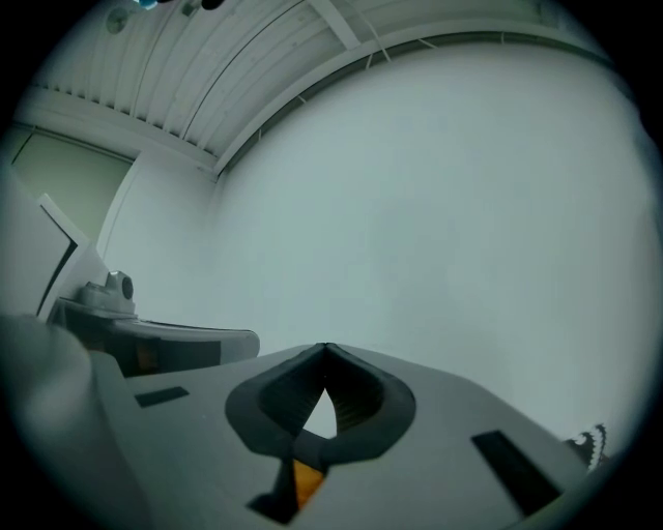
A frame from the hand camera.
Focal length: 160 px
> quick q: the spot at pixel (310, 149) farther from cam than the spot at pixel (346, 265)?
yes
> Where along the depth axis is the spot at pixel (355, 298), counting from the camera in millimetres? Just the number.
432
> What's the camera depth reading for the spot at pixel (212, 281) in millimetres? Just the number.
1047
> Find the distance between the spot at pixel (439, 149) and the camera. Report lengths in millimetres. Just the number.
372
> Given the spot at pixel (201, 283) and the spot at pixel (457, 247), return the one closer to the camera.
spot at pixel (457, 247)
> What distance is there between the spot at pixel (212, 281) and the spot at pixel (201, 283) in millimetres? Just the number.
337
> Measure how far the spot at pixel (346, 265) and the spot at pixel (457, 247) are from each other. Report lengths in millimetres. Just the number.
302
